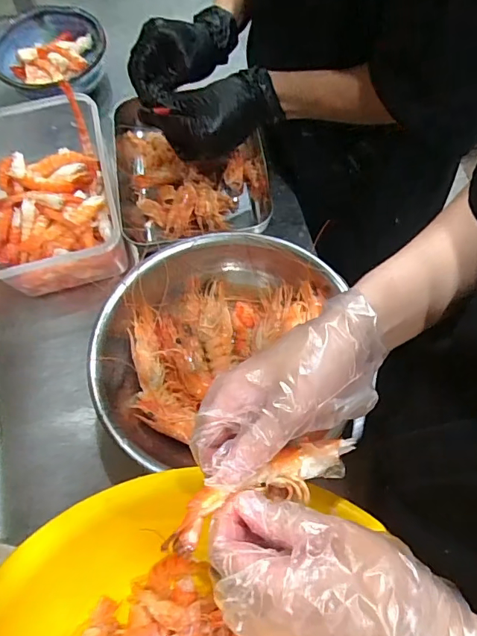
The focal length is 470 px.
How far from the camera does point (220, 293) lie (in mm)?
569

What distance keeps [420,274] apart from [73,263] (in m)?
0.409

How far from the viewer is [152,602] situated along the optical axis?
17.16 inches

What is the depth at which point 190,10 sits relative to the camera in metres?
0.858

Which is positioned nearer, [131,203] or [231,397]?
[231,397]

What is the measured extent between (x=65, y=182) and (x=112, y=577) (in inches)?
18.82

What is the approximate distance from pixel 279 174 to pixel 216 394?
1.494ft

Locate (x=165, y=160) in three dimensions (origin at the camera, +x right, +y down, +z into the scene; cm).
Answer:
(-9.3, -20.6, 67.9)

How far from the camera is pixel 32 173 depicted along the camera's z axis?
672mm

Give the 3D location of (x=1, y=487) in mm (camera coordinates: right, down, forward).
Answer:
(-256, 189, 532)

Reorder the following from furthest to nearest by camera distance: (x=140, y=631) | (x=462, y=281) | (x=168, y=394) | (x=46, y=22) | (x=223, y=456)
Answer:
(x=46, y=22), (x=168, y=394), (x=140, y=631), (x=462, y=281), (x=223, y=456)

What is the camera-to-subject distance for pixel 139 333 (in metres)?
0.535

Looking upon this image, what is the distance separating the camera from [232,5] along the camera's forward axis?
61.0cm

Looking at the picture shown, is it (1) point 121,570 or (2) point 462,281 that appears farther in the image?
(1) point 121,570

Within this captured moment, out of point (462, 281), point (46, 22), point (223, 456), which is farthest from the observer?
point (46, 22)

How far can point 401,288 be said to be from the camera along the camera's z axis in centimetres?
31.7

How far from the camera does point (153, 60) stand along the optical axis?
57.4 centimetres

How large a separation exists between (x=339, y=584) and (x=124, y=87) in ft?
2.425

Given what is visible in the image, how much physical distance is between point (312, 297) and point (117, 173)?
31.7 cm

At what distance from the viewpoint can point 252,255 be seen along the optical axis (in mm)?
553

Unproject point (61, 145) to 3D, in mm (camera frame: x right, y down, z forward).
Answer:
(-239, -233, 720)

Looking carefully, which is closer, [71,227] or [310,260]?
[310,260]

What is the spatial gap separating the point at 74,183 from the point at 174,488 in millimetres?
434
